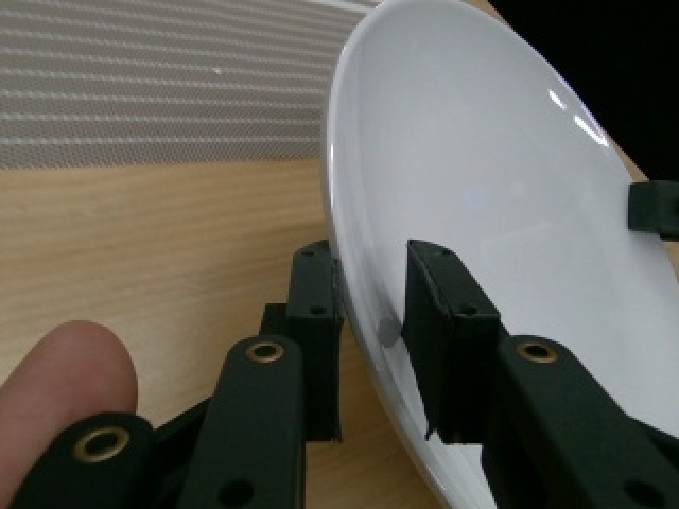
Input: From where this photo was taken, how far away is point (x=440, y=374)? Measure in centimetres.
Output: 7.8 cm.
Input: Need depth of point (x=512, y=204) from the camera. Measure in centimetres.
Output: 19.7 cm.
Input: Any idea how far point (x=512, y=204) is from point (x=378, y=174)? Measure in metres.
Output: 0.076 m.
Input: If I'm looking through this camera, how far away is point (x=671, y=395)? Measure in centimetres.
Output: 18.4 cm.
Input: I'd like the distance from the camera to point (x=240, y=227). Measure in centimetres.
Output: 19.2 cm.
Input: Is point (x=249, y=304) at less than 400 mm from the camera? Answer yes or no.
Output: Yes.
